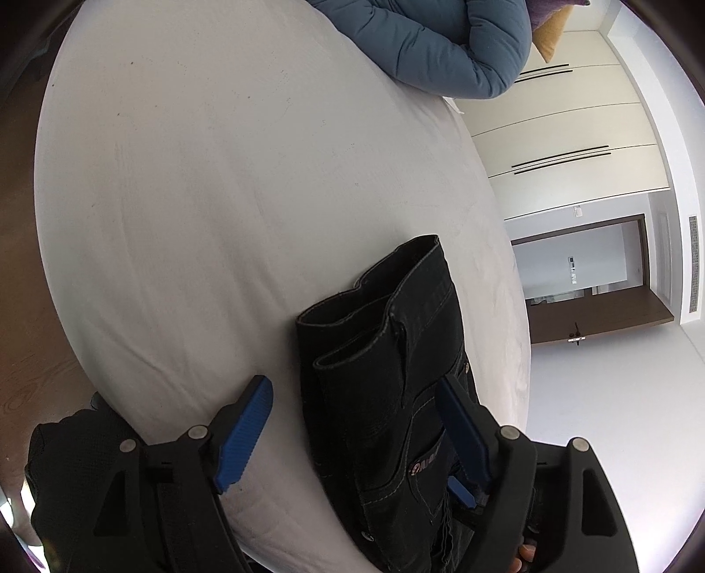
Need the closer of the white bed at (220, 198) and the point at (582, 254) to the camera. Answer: the white bed at (220, 198)
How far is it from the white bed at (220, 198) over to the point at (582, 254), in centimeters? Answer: around 384.3cm
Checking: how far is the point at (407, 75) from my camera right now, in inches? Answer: around 13.6in
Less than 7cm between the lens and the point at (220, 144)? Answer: no
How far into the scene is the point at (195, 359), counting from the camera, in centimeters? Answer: around 10.3cm
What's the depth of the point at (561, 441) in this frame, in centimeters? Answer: around 121.6cm
